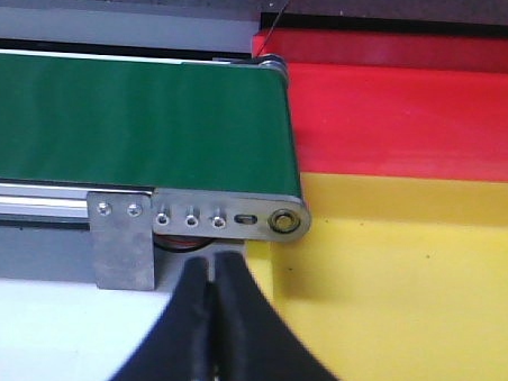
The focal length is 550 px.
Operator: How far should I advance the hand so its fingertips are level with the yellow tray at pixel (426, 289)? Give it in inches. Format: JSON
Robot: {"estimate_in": 6.7}
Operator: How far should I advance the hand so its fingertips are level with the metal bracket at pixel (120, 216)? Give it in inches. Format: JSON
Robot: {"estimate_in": 6.4}
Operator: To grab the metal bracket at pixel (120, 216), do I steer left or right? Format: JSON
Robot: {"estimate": "left"}
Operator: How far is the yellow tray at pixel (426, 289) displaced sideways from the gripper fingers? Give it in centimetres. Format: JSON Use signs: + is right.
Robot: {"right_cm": 12.3}
